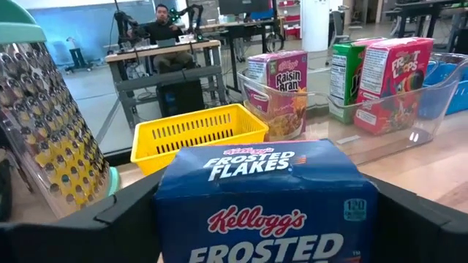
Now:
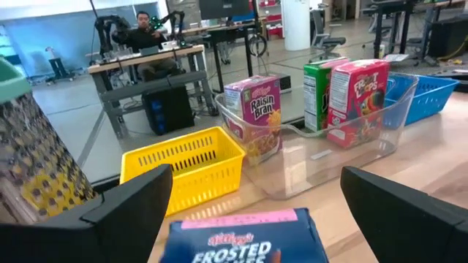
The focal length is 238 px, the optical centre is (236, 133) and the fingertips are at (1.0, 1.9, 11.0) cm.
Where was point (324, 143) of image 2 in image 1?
[351, 129]
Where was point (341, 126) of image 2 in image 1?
[373, 103]
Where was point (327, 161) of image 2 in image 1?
[355, 146]
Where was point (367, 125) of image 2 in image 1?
[401, 110]
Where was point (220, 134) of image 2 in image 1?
[240, 111]
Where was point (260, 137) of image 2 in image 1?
[283, 116]
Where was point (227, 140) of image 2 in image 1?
[248, 116]
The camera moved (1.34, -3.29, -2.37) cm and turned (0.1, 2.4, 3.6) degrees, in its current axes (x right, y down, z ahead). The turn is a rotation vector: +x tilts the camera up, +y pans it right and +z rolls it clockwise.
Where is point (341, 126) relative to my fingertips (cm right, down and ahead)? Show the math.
In image 1: (373, 103)
Lens distortion: small
With the camera's turn undone = (373, 103) rotated by (-0.1, -2.4, -3.6) degrees = (358, 96)
Shift in y = 96 - 126 = -30 px
Pixels from centre = 96 - 133 = -37 px
Depth = (focal length × move down - pixels from centre × move ahead) / shift = (238 × (-3.29) - (-37) × (-2.37)) / (-30) = (-783.02 - 87.69) / (-30) = -870.71 / (-30) = 29.0 cm
Right of the camera ≈ 12.9 cm
Down from the camera ≈ -1.0 cm
From the fingertips = (right, down, depth) - fingertips = (12.9, -1.0, 29.0) - (1.0, 1.9, 11.0) = (11.9, -2.9, 18.0) cm
Between the fingers? no
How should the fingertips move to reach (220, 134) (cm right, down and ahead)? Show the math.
In image 1: (240, 111)
Lens distortion: small
With the camera's turn undone = (240, 111) rotated by (-0.1, -2.4, -3.6) degrees = (229, 112)
Shift in y = 112 - 134 = -22 px
Pixels from centre = 112 - 133 = -21 px
Depth = (focal length × move down - pixels from centre × move ahead) / shift = (238 × (-3.29) - (-21) × (-2.37)) / (-22) = (-783.02 - 49.77) / (-22) = -832.79 / (-22) = 37.9 cm
Right of the camera ≈ -2.5 cm
Down from the camera ≈ 0.0 cm
From the fingertips = (right, down, depth) - fingertips = (-2.5, 0.0, 37.9) - (1.0, 1.9, 11.0) = (-3.5, -1.9, 26.9) cm
Between the fingers? no
